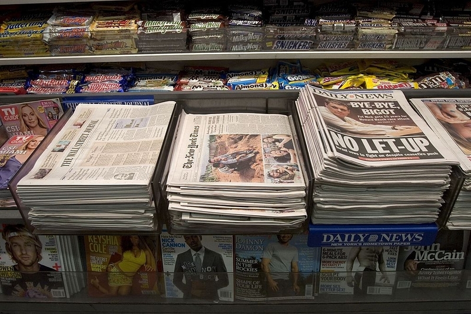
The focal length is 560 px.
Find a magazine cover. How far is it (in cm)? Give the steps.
Position in the image: (274, 267)
Opposite edges: (235, 266), (315, 268)
Size in the image = √((315 − 235)² + (268 − 266)²) = 80 px
True size ≈ 21.0 cm
Depth = focal length × true size ÷ size in the image = 560 × 21.0 ÷ 80 = 147.0 cm
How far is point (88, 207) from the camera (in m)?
1.310
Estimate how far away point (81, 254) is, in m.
1.508
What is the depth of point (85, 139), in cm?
150.2
